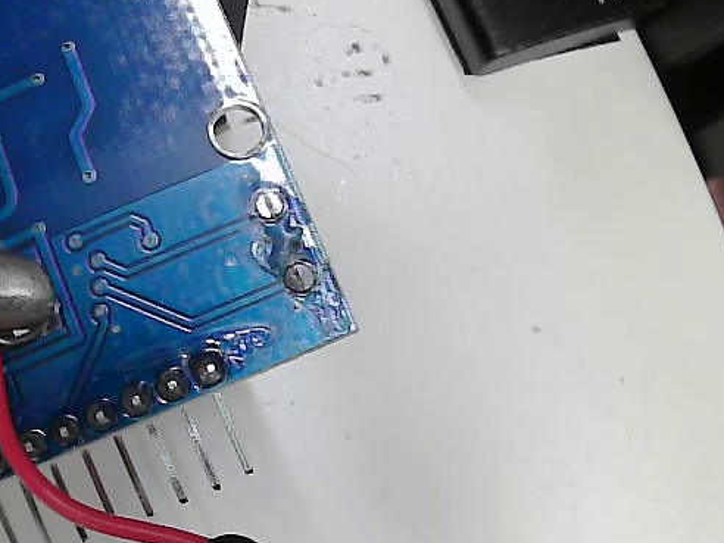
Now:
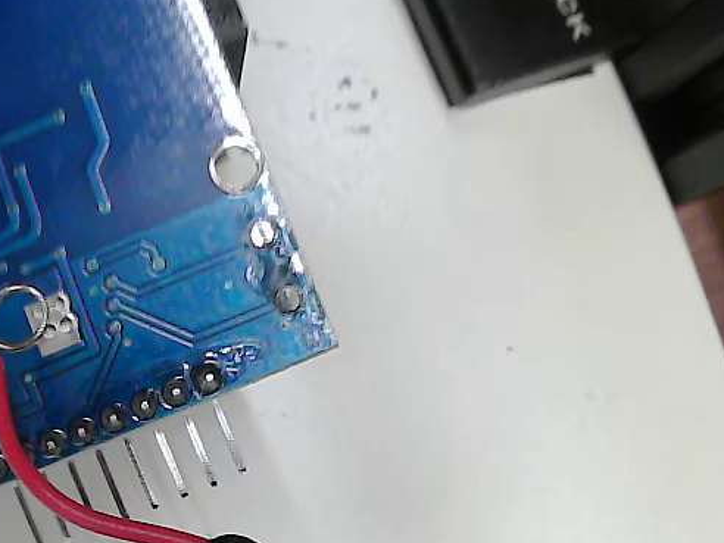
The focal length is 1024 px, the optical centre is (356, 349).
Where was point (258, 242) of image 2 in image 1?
[265, 213]
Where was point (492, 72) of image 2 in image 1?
[512, 38]
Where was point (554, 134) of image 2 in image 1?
[577, 103]
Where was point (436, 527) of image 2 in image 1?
[456, 526]
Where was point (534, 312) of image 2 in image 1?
[560, 293]
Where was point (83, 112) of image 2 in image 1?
[65, 73]
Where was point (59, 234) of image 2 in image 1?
[37, 208]
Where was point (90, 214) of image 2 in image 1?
[73, 184]
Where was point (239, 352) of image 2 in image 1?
[244, 338]
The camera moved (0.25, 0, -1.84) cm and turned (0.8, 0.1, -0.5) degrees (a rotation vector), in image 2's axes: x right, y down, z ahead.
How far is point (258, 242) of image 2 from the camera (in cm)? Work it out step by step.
Same point in image 1: (265, 213)
Lens distortion: small
Corrected for the turn = (265, 213) rotated by (-0.8, -0.1, 0.5) degrees = (264, 227)
Shift in y = 227 - 242 = -15 px
Pixels from centre = 227 - 349 = -122 px
Depth = (focal length * move down - pixels from centre * move ahead) / shift = (1024 * 0 - (-122) * (-1.84)) / (-15) = (0 - 224.48) / (-15) = -224.48 / (-15) = 15.0 cm
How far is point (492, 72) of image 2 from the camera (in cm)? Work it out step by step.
Same point in image 1: (512, 38)
Lens distortion: too large to triangulate
Depth: about 22.5 cm
